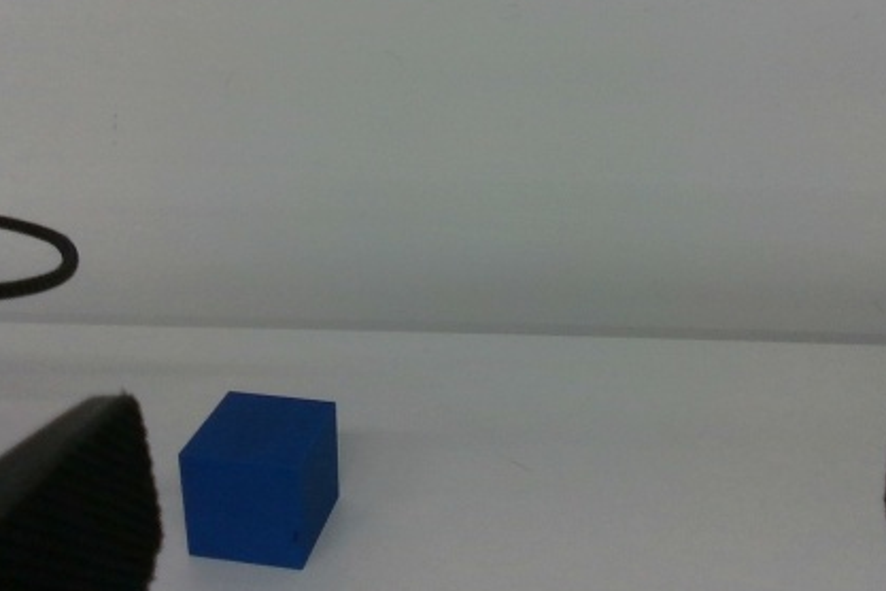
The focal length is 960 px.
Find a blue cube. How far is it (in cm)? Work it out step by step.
Location: (262, 451)
Endpoints: (182, 471), (336, 487)
Span in the image = sqrt((336 - 182)**2 + (487 - 471)**2) = 155 px
Actual span ~ 6.8 cm
Depth = focal length * actual span / span in the image = 960 * 6.8 / 155 = 42.1 cm
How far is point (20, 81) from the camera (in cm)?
60.0
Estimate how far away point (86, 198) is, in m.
0.628
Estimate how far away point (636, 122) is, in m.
0.604
